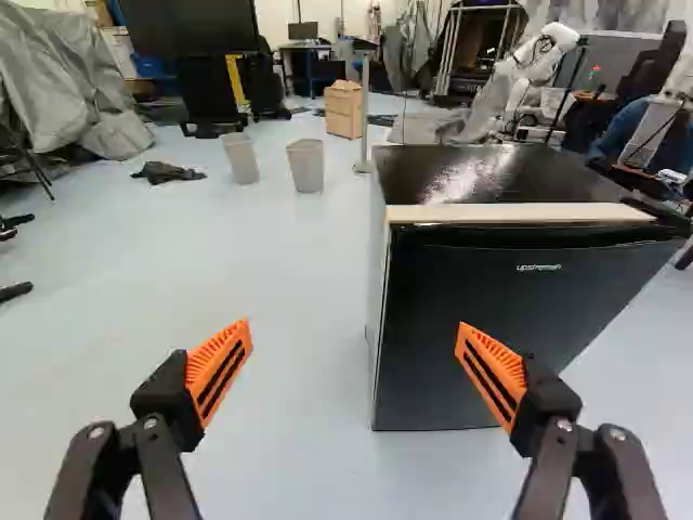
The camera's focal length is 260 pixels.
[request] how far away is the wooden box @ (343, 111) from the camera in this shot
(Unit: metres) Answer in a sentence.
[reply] In this image, the depth of the wooden box @ (343, 111) is roughly 3.40 m.
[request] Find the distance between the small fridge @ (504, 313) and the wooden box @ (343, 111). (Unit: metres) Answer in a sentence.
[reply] A string stretched from the small fridge @ (504, 313) to the wooden box @ (343, 111) would measure 3.67 m.
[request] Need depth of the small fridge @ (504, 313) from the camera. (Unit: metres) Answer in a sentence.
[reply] The small fridge @ (504, 313) has a depth from the camera of 0.48 m.
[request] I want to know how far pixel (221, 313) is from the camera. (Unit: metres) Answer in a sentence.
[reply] From the viewpoint of this photo, pixel (221, 313) is 1.25 m away.
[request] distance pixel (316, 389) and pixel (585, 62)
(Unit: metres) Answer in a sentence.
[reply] The actual distance between pixel (316, 389) and pixel (585, 62) is close to 3.75 m.
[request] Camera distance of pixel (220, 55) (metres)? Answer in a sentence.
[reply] The depth of pixel (220, 55) is 2.99 m.
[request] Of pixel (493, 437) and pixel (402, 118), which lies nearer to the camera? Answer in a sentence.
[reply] Of the two, pixel (493, 437) and pixel (402, 118), the one nearest the camera is pixel (493, 437).
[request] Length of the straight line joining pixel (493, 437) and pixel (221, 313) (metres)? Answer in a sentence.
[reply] The 3D distance between pixel (493, 437) and pixel (221, 313) comes to 1.22 m.
